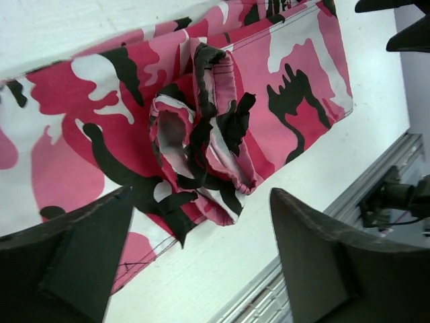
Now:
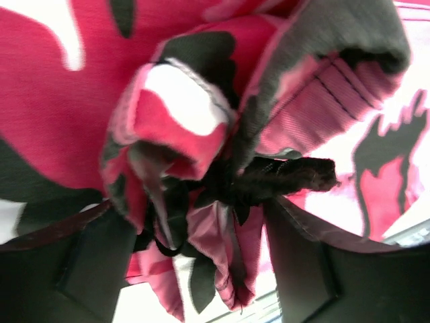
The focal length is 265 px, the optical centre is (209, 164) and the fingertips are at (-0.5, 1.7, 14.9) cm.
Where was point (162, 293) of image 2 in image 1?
[215, 218]
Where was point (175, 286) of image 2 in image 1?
[219, 208]
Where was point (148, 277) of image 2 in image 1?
[206, 214]
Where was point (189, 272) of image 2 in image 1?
[220, 196]
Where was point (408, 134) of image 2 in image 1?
[299, 86]
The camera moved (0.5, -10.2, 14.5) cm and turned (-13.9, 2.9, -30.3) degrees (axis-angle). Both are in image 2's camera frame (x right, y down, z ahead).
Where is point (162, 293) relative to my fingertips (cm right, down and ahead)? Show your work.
Same point in image 1: (215, 218)
Lens distortion: small
With the camera's turn undone = (215, 218) rotated by (13.9, -2.9, 30.3) degrees = (191, 148)
Disparity in y = 148 - 293 = -145 px
Pixels from centre = 148 - 164 = -16 px
Depth = (focal length * move down - pixels from centre * move ahead) / disparity = (265 * (-10.2) - (-16) * 14.5) / (-145) = (-2703 - (-232)) / (-145) = -2471 / (-145) = 17.0 cm
Right of the camera = (x - centre x) * depth / focal length = (162 - 209) * 17.0 / 265 = -3.0 cm
Down from the camera = (y - centre y) * depth / focal length = (293 - 164) * 17.0 / 265 = 8.3 cm
From the fingertips = (right, down, depth) - fingertips = (-3.0, 8.3, 17.0) - (-0.5, 1.7, 14.9) = (-2.5, 6.6, 2.1) cm
If I closed now, would that point be between the fingertips? no
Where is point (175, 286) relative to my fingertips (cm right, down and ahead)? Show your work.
Same point in image 1: (219, 208)
Lens distortion: small
With the camera's turn undone = (219, 208) rotated by (13.9, -2.9, 30.3) degrees = (199, 142)
Disparity in y = 142 - 286 = -144 px
Pixels from centre = 142 - 164 = -22 px
Depth = (focal length * move down - pixels from centre * move ahead) / disparity = (265 * (-10.2) - (-22) * 14.5) / (-144) = (-2703 - (-319)) / (-144) = -2384 / (-144) = 16.6 cm
Right of the camera = (x - centre x) * depth / focal length = (175 - 209) * 16.6 / 265 = -2.1 cm
Down from the camera = (y - centre y) * depth / focal length = (286 - 164) * 16.6 / 265 = 7.6 cm
From the fingertips = (right, down, depth) - fingertips = (-2.1, 7.6, 16.6) - (-0.5, 1.7, 14.9) = (-1.6, 5.9, 1.7) cm
If I closed now, would that point be between the fingertips? no
